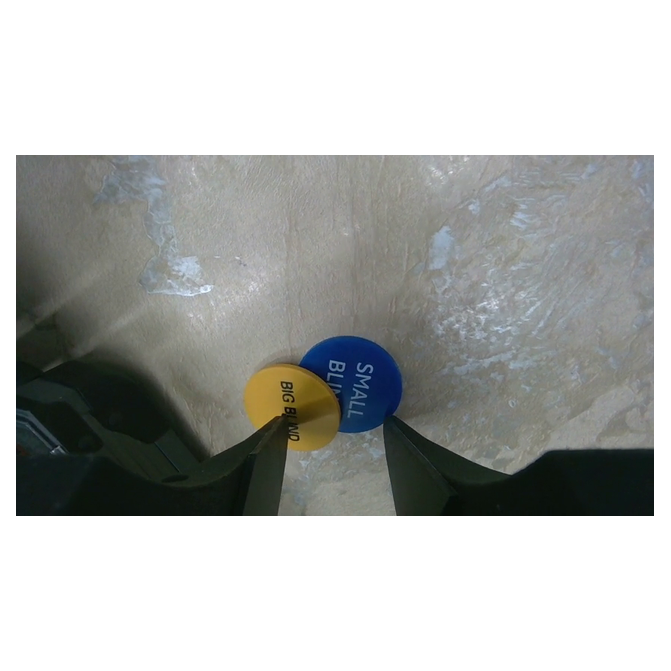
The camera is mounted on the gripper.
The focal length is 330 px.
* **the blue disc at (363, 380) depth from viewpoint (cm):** 15
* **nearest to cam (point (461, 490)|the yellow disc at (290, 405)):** point (461, 490)
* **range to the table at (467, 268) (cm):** 13
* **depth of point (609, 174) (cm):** 11
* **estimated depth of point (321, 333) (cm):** 14
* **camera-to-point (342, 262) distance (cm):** 13
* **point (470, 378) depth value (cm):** 14
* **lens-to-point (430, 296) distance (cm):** 13
